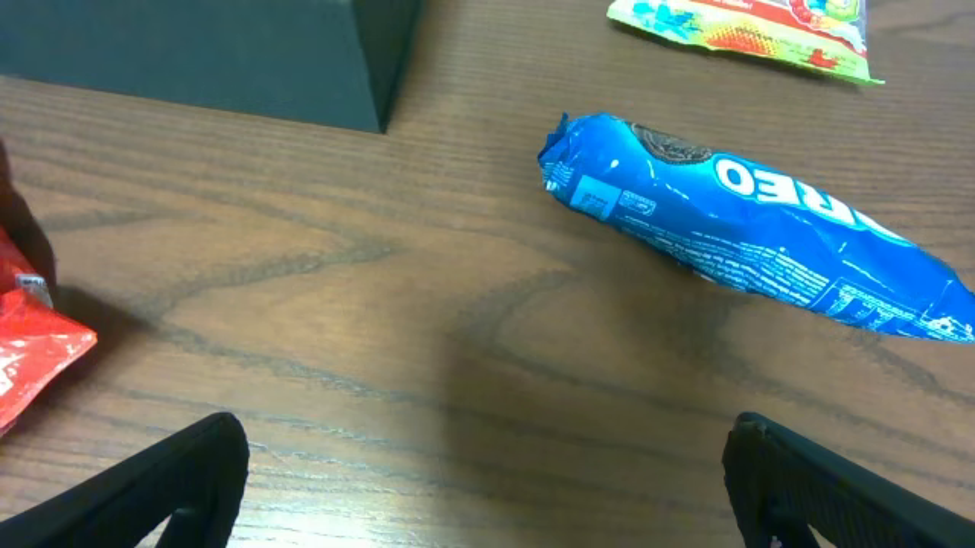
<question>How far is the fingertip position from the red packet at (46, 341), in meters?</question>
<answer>Something like 0.170 m.</answer>
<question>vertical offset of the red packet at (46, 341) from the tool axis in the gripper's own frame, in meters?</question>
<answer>It's 0.022 m down.</answer>
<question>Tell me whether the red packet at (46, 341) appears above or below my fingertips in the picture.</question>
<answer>In the picture, the red packet at (46, 341) is above the fingertips.</answer>
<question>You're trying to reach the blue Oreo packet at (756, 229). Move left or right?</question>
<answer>Right, I think.</answer>
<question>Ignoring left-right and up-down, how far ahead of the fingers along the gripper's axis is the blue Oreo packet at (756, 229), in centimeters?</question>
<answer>11.0 cm more.</answer>
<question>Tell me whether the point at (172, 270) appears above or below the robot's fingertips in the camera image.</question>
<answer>In the camera image, the point at (172, 270) is above the robot's fingertips.</answer>
